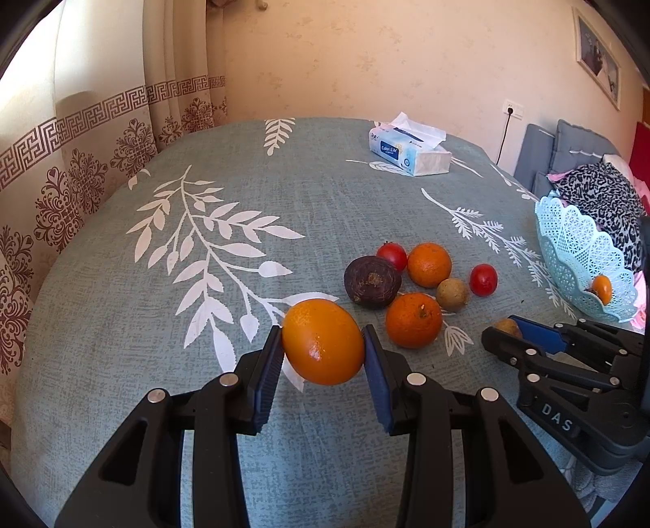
The estimated depth of the point at (412,174) from the camera is 35 centimetres.
From the viewpoint of this photo, the point at (499,222) is 28 centimetres away.
From the lens, the point at (334,465) is about 10 centimetres away.
From the lens, the point at (457,191) is about 33 centimetres away.
